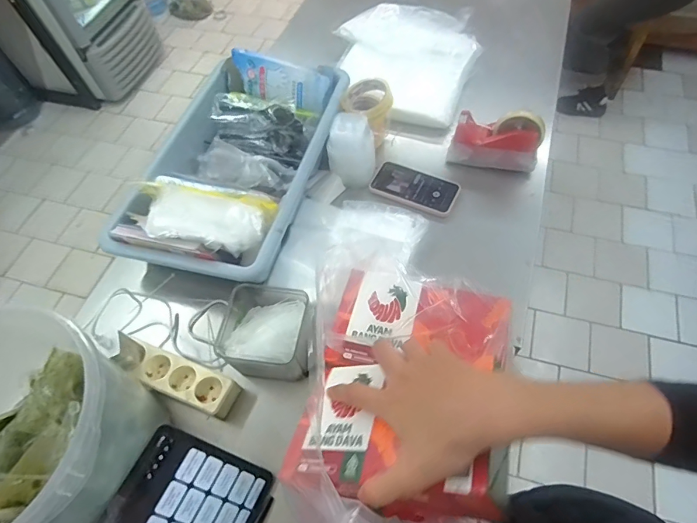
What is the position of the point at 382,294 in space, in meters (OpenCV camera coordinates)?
(0.037, 0.036, 0.446)

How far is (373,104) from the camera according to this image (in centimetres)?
89.1

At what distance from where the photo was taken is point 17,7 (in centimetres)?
210.0

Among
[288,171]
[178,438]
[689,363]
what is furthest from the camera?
[689,363]

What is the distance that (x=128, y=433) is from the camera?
49.8 cm

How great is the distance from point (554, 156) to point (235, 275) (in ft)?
6.39

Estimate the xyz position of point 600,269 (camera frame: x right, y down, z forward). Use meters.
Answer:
(1.022, 0.033, 1.637)

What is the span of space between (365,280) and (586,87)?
7.201 feet

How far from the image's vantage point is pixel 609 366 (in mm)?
1452

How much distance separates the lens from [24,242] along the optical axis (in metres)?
1.98

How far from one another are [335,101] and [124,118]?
6.099 ft

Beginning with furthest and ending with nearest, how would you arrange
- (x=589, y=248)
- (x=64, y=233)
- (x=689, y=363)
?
(x=64, y=233), (x=589, y=248), (x=689, y=363)

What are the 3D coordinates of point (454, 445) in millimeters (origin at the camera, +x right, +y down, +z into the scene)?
(69, 119, 259)

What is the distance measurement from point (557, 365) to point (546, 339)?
11.8cm

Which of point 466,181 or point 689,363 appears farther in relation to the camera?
point 689,363

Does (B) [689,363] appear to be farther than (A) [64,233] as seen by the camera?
No

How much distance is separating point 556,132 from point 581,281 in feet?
2.93

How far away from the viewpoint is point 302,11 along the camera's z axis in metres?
1.37

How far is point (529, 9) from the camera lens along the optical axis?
3.943ft

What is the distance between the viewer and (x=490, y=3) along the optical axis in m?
1.22

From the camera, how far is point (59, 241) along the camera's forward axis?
1974 millimetres

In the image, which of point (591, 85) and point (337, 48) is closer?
point (337, 48)

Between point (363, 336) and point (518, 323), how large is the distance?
50.37 inches
